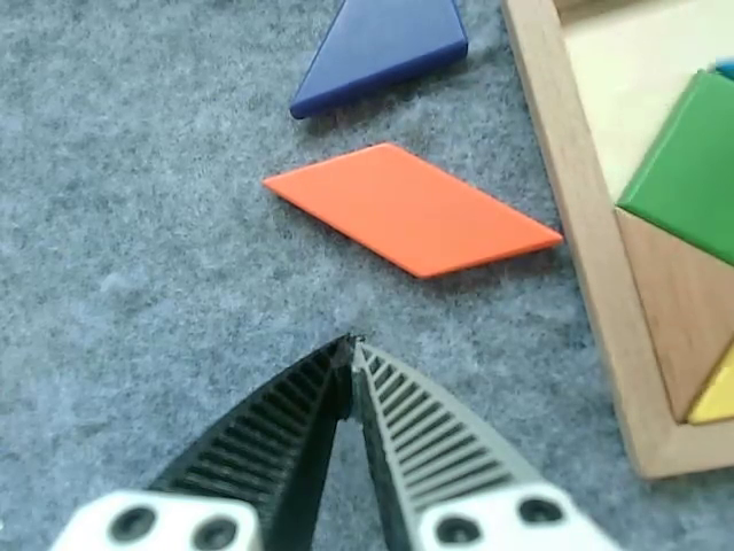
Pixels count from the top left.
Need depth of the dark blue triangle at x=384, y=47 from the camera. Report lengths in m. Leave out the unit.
0.128

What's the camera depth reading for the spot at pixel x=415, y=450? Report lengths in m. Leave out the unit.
0.090

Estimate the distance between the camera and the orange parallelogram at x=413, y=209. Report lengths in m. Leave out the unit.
0.124

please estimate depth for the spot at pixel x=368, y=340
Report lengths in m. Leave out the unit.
0.134

